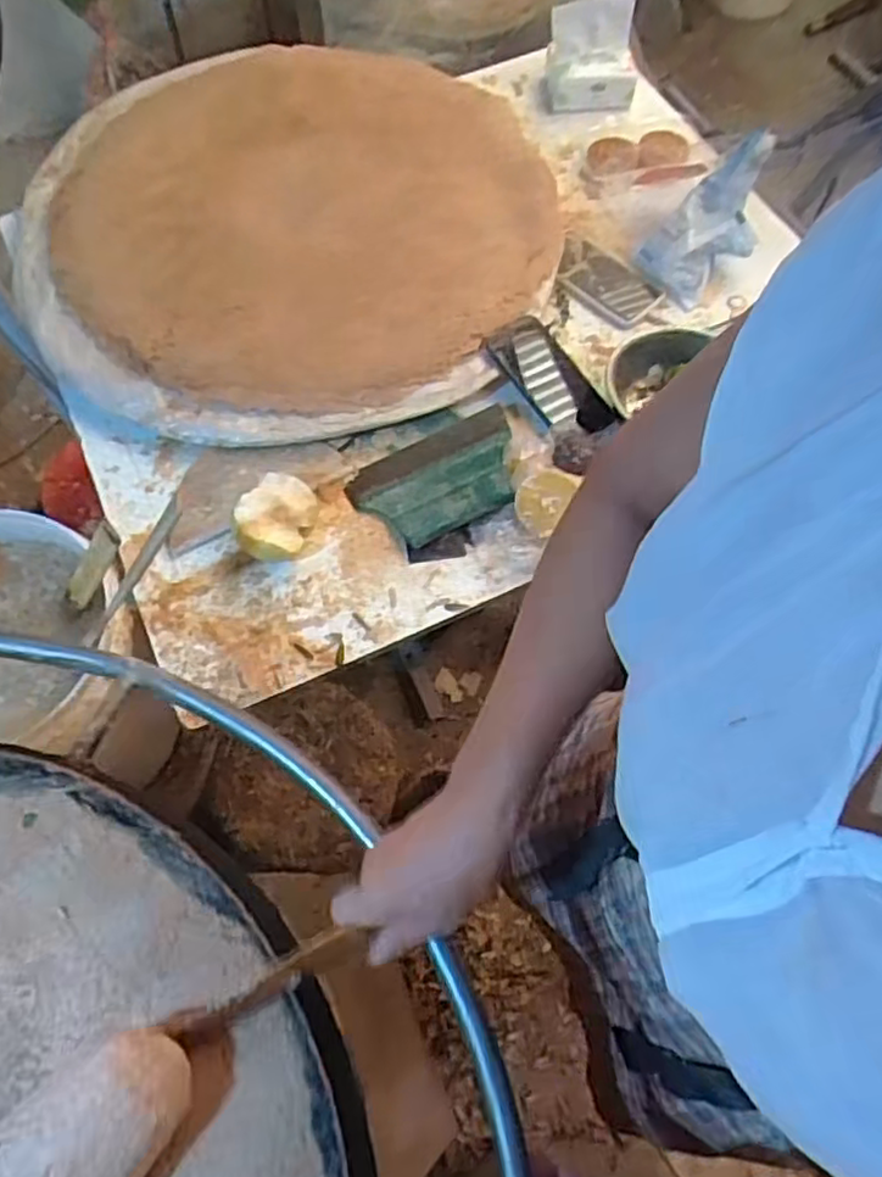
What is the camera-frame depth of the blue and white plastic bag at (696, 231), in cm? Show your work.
Opposite edges: (774, 136), (639, 272)
True span across the line of sight ≈ 23.7 cm
Span in pixels = sqrt((774 - 639)^2 + (272 - 136)^2) = 192 px
Focal length ≈ 780 px
Depth = focal length * true span / span in pixels = 780 * 23.7 / 192 = 96.3 cm
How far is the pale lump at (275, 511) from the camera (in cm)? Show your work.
Opposite edges: (274, 472), (274, 561)
True span across the line of sight ≈ 9.2 cm
Span in pixels = 561 - 472 = 89 px
Depth = focal length * true span / span in pixels = 780 * 9.2 / 89 = 80.6 cm
